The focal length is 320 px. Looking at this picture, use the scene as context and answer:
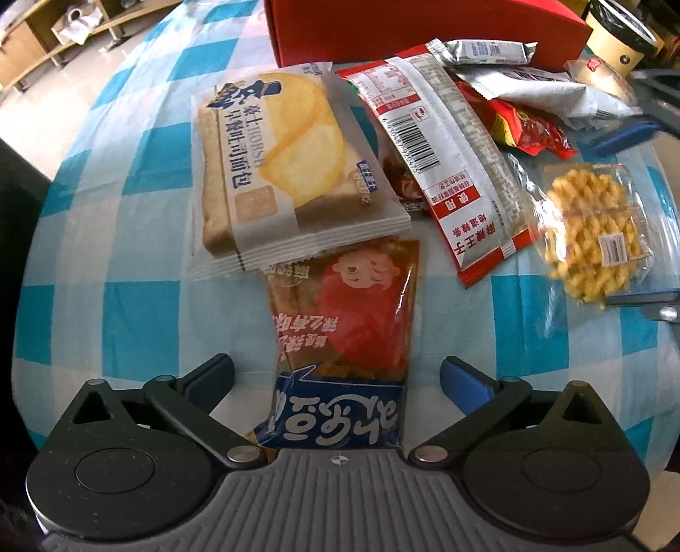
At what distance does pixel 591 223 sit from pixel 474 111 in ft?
0.286

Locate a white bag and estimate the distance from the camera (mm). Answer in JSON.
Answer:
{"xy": [548, 91], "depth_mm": 128}

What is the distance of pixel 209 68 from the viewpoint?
7.28 inches

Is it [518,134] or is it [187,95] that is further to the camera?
[187,95]

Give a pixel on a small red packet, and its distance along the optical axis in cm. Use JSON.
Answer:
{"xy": [527, 127], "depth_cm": 13.7}

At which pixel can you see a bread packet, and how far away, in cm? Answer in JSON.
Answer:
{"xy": [284, 169], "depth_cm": 12.1}

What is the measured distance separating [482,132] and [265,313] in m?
0.141

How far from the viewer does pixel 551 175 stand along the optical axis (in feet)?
0.522

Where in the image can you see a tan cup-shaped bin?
[616,38]

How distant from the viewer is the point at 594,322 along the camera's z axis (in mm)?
140

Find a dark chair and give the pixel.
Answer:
(16, 204)

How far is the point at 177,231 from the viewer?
0.150 metres

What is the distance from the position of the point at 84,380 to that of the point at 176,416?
4.64 inches

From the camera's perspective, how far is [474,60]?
0.140m

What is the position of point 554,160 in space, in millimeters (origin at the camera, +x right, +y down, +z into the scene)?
(143, -85, 164)

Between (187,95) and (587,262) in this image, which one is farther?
(187,95)

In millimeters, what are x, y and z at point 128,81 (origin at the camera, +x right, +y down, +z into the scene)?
(-185, -181, 189)

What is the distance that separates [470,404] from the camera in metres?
0.105

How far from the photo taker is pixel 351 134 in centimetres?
13.0

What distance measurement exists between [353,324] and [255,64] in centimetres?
19.8

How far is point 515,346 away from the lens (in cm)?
13.9

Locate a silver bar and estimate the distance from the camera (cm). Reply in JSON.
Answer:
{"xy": [485, 51], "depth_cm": 13.4}
